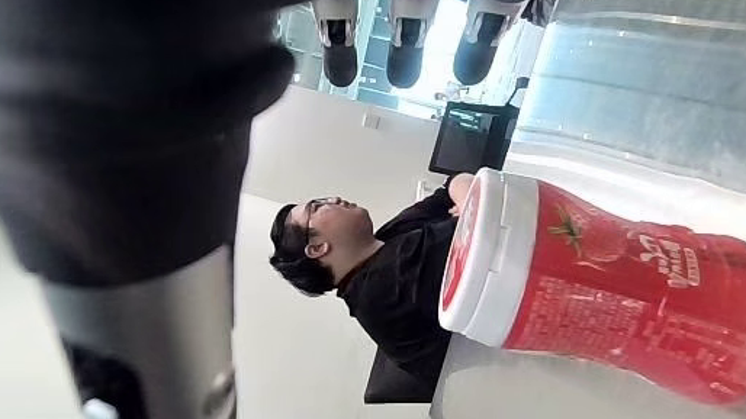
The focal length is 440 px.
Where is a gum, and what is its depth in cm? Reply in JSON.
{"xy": [613, 277], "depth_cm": 13.3}
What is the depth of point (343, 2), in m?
0.158
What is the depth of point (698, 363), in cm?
13.3
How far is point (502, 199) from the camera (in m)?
0.143
